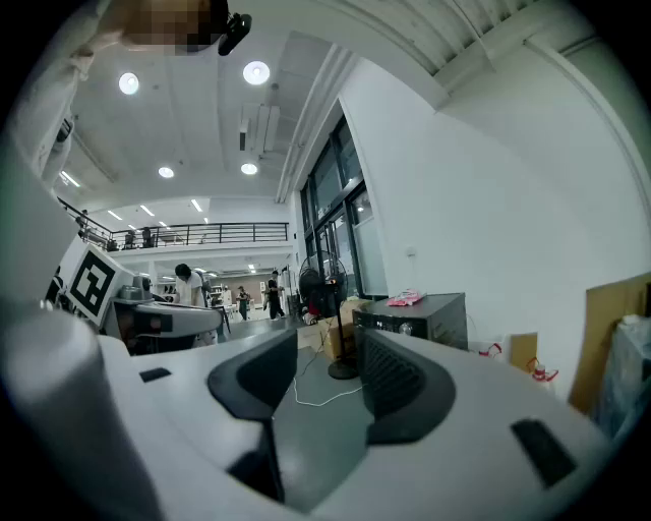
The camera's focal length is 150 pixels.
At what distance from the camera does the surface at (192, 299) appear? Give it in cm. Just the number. 193.3
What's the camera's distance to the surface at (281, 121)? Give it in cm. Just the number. 309.0
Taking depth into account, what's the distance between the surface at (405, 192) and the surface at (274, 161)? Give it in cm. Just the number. 458.3
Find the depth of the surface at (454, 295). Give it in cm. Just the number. 82.3
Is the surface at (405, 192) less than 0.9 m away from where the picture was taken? No.
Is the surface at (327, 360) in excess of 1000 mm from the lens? Yes.
